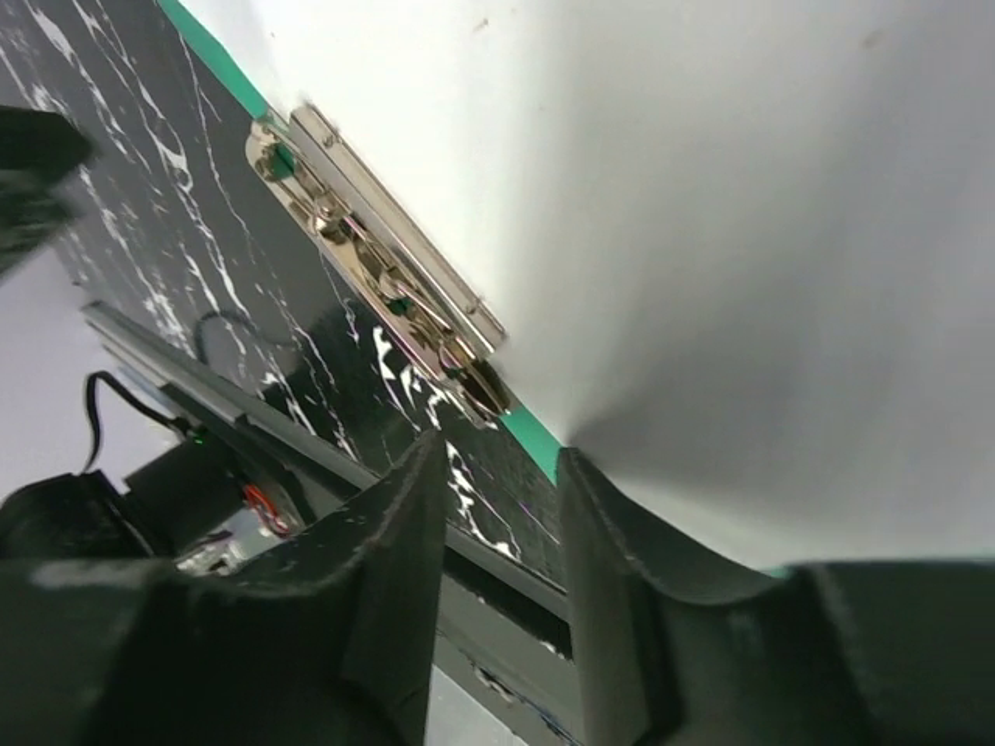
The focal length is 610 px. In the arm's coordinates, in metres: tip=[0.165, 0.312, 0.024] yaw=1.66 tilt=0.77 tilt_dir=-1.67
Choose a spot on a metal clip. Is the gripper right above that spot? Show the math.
Metal clip: at (313, 171)
Going straight down, the gripper lands at: (527, 433)
Gap right in the picture ≈ -0.068 m
Gap up in the picture ≈ 0.052 m
Picture right, in the arm's axes = (cos(yaw), sin(yaw)) = (cos(1.66), sin(1.66)) = (-0.089, 0.996)
Picture up, in the arm's axes = (-sin(yaw), cos(yaw)) = (-0.996, -0.089)
Move = gap right × picture right + gap up × picture up = -0.068 × (-0.089, 0.996) + 0.052 × (-0.996, -0.089) = (-0.046, -0.072) m
Goal = tip + move = (0.165, 0.312) + (-0.046, -0.072) = (0.119, 0.240) m
Length of the move = √((-0.046)² + (-0.072)²) = 0.085 m
Lined up (within 0.02 m)? 0.085 ≥ 0.02, so no
